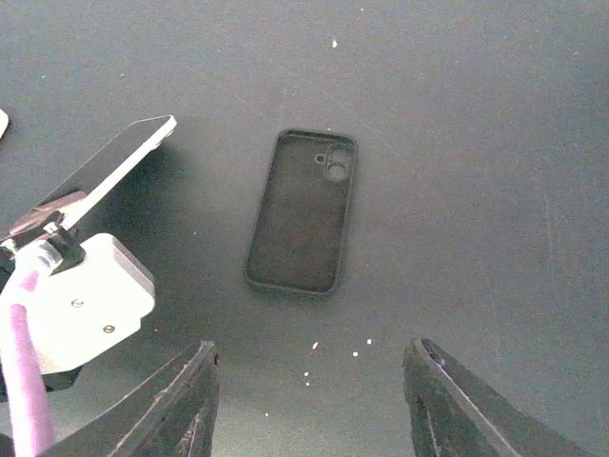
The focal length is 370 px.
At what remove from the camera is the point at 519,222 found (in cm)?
31.0

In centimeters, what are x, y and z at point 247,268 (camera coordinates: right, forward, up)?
(-4.2, 30.0, -3.2)

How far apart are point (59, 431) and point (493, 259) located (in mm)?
350

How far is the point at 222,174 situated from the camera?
33.8 centimetres

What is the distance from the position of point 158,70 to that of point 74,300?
30.5cm

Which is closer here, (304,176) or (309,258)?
(309,258)

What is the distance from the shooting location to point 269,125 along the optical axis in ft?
1.171

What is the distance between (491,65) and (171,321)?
1.283ft

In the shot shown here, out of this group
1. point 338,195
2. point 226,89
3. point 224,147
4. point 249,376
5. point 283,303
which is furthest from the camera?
point 226,89

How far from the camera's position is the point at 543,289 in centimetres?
28.8

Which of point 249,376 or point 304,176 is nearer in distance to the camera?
point 249,376

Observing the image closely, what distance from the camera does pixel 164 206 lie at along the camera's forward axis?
0.327 metres

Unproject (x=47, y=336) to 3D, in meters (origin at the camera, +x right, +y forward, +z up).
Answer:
(-0.118, 0.172, -0.050)

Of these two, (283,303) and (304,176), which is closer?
(283,303)

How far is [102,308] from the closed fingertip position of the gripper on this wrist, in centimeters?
12.0

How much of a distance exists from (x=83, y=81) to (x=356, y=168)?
0.302m

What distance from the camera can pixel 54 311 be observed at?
16.5 cm

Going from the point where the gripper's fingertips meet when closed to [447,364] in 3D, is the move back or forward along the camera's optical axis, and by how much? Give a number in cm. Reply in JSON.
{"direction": "back", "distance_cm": 2.0}

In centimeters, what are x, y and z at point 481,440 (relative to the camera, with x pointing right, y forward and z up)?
(2.7, 5.5, -3.2)

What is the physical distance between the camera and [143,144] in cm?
29.9

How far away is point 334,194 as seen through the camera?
0.324m

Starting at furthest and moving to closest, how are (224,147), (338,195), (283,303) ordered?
(224,147) → (338,195) → (283,303)

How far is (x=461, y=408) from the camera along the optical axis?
6.1 cm

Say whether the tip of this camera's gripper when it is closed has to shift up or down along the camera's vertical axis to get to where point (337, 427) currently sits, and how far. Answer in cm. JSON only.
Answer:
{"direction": "down", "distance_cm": 10.4}

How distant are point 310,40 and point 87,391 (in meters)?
0.386

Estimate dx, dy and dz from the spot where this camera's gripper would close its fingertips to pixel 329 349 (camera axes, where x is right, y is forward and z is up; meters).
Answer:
(0.019, 0.181, -0.056)

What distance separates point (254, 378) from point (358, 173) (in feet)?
0.624
